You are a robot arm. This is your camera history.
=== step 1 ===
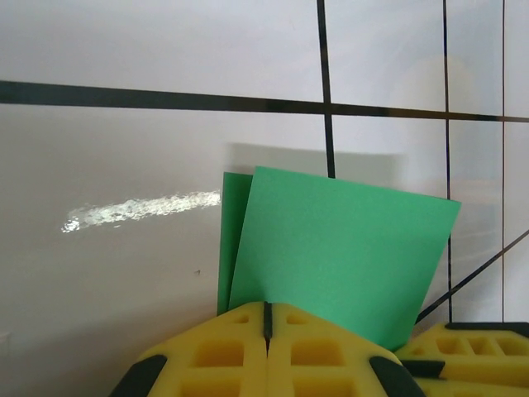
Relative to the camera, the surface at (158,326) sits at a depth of 3.0 inches.
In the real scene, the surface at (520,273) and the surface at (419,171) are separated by 8.3 inches, point to point.
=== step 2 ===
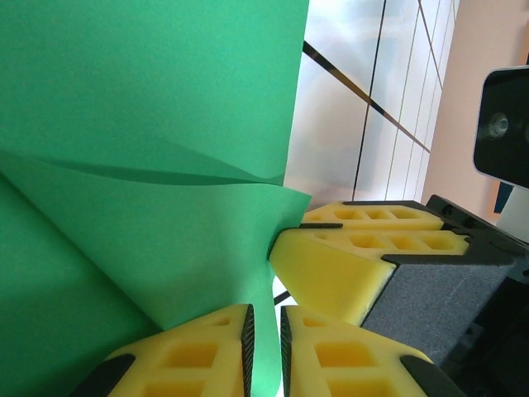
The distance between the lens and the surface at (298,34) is 4.4 inches.
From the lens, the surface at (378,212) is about 5.1 inches away.
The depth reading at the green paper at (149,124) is 2.6 inches.
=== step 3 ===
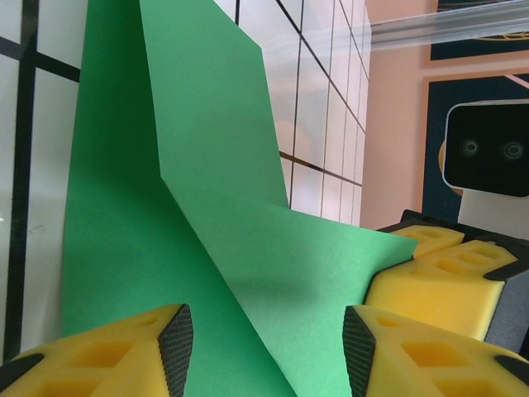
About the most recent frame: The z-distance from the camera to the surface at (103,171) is 4.1 inches.
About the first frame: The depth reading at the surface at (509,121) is 9.7 inches.
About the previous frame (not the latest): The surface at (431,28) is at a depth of 13.3 inches.
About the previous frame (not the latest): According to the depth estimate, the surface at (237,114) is 3.6 inches from the camera.
